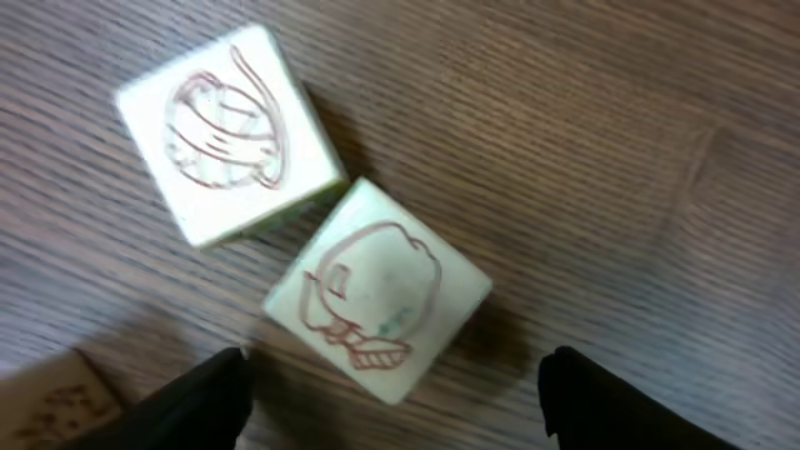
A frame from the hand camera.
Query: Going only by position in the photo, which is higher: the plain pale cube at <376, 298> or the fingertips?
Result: The plain pale cube at <376, 298>.
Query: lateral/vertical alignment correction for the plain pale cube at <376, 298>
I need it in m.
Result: Left: 0.003 m, up: 0.029 m.
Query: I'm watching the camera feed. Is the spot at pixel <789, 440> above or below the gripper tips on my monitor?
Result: Below.
